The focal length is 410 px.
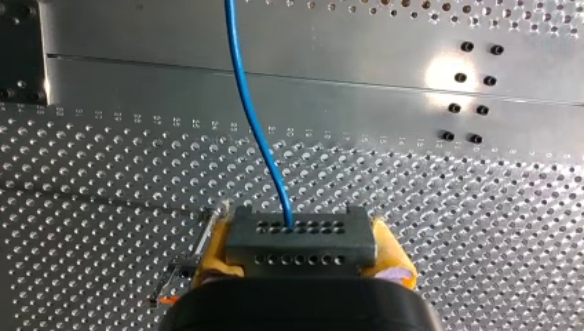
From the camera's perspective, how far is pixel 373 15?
0.404 metres

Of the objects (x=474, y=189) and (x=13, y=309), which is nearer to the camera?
(x=474, y=189)

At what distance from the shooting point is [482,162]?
1.482 feet

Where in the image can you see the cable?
(251, 124)

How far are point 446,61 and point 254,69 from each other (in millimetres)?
194

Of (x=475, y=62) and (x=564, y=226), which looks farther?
(x=564, y=226)

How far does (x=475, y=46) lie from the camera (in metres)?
0.413

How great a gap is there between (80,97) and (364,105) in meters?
0.291

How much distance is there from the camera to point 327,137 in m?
0.441

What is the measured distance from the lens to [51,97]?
426 mm

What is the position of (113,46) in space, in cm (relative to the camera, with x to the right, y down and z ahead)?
(-17.8, -12.9, 41.1)

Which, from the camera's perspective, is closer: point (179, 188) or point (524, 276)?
point (179, 188)

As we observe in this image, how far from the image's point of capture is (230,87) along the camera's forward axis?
0.424m

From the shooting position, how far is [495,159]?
1.477ft

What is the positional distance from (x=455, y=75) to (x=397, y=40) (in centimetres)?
7.0

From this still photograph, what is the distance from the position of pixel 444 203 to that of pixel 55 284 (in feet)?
1.518

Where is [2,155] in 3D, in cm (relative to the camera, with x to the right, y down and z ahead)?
(-31.2, -2.3, 44.4)

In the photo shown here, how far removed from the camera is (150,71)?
419 millimetres
